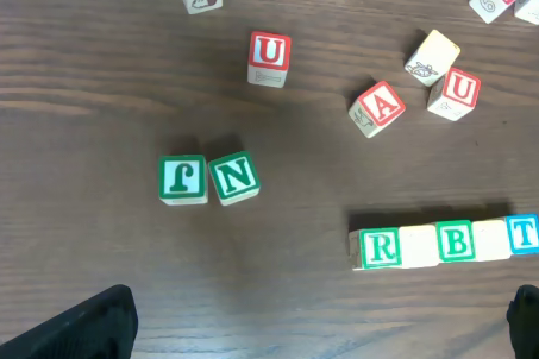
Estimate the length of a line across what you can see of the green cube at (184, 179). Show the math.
Real span ~ 3.0 cm
Edges: (160, 181), (206, 179)
Span in the image = sqrt((206 - 160)**2 + (181 - 179)**2) = 46 px
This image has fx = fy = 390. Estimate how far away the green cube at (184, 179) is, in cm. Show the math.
Depth = focal length * real span / span in the image = 390 * 3.0 / 46 = 25.4 cm
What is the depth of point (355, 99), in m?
0.33
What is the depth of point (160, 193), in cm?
25.7
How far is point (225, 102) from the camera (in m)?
0.31
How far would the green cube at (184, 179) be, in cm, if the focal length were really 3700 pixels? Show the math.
Depth = focal length * real span / span in the image = 3700 * 3.0 / 46 = 241.3 cm
